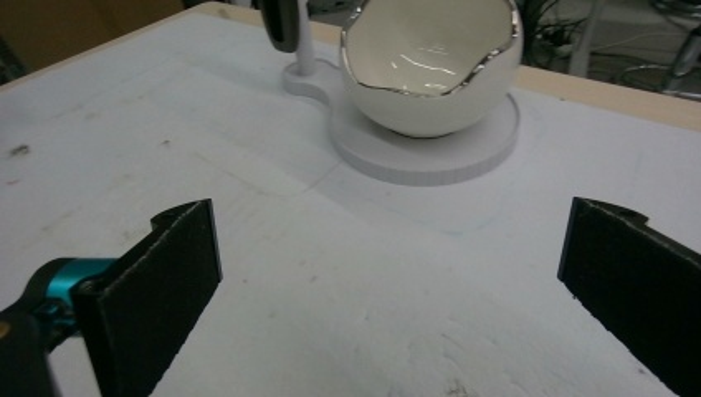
**Question:** How far is the spot at pixel (42,230) from me, looking through this camera?
**Answer:** 11.0 in

**Question:** How far is the spot at pixel (511,128) from me, looking through this camera?
**Answer:** 11.6 in

**Question:** How far is the bowl seen at (429,66) from me, looking through this camera?
**Answer:** 12.6 in

